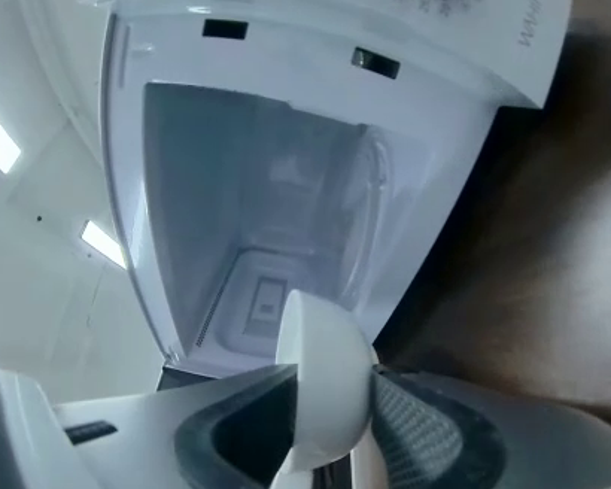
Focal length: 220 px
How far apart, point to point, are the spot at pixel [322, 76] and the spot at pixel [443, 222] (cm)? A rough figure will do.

12

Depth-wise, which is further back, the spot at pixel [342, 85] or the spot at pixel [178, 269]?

spot at pixel [178, 269]

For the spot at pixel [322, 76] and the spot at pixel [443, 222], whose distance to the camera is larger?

spot at pixel [443, 222]

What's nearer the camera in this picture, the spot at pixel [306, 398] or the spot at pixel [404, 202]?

spot at pixel [306, 398]

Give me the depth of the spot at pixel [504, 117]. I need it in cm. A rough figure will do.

10

